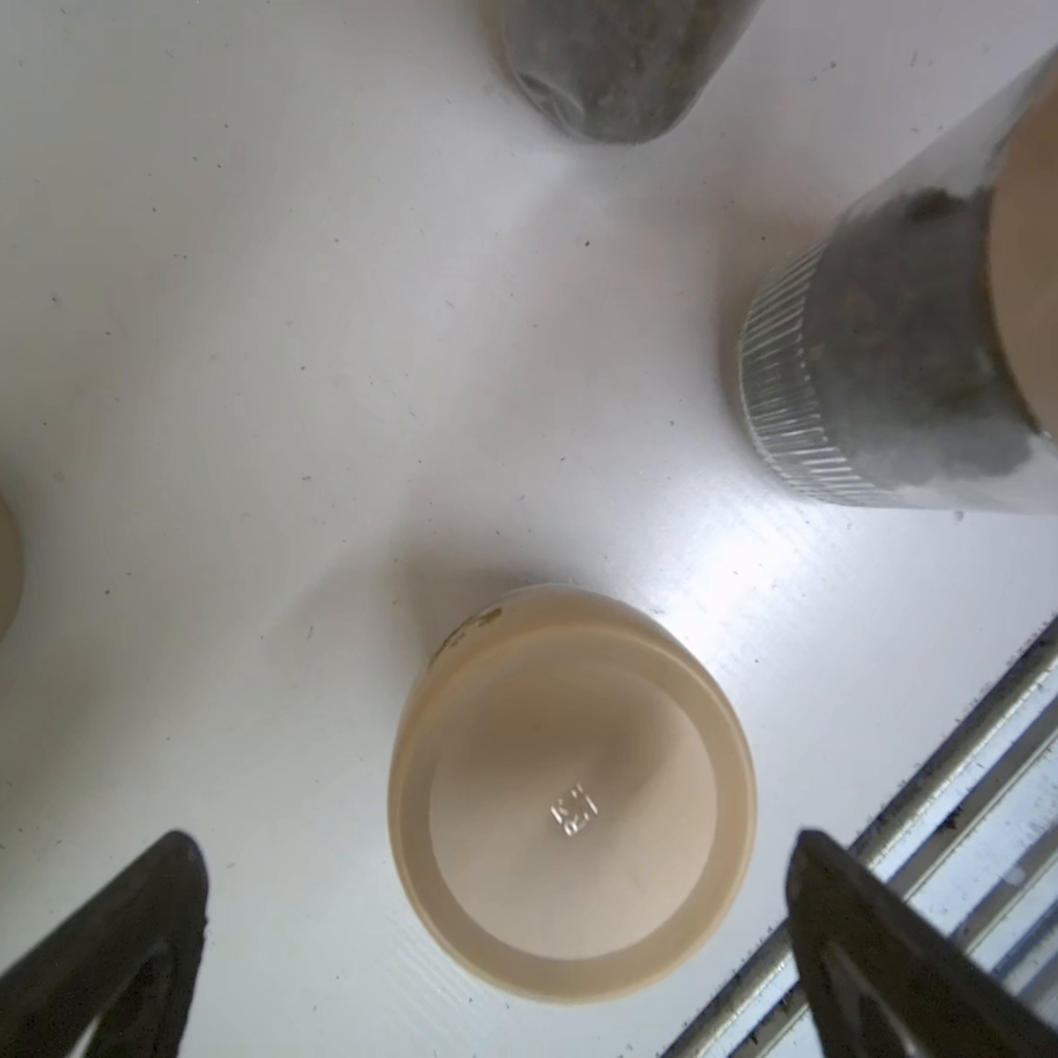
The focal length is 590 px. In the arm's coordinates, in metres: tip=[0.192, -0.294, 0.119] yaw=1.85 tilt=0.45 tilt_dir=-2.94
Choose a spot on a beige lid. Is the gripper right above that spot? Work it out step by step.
Beige lid: at (571, 762)
Spot straight below the gripper: (492, 783)
Error right in the picture ≈ 0.017 m
Error up in the picture ≈ 0.005 m
Picture right, in the arm's axes = (cos(yaw), sin(yaw)) = (cos(1.85), sin(1.85)) = (-0.276, 0.961)
Picture up, in the arm's axes = (-sin(yaw), cos(yaw)) = (-0.961, -0.276)
Move = error right × picture right + error up × picture up = 0.017 × (-0.276, 0.961) + 0.005 × (-0.961, -0.276) = (-0.009, 0.015) m
Target = tip + move = (0.192, -0.294) + (-0.009, 0.015) = (0.183, -0.279) m
Distance to move = √((-0.009)² + 0.015²) = 0.017 m
Lined up (within 0.02 m)? 0.017 < 0.02, so yes
